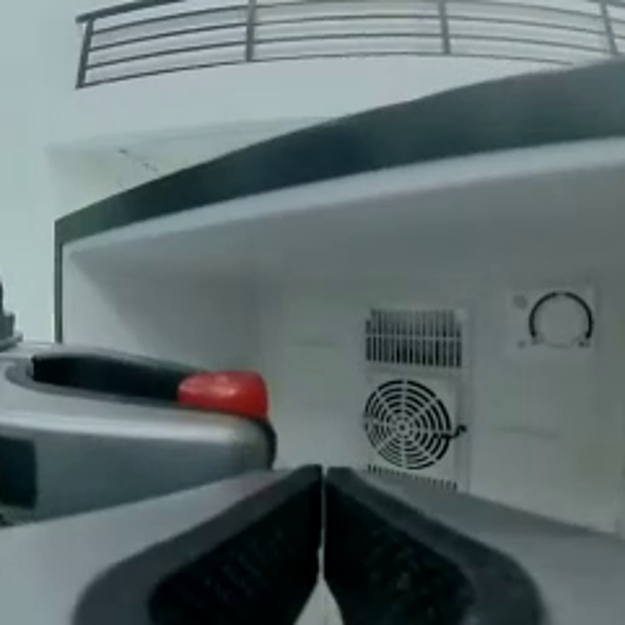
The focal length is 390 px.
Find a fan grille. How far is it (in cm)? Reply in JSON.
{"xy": [408, 418], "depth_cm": 32.0}
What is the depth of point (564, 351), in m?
0.254
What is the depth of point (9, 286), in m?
2.369
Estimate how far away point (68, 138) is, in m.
2.675
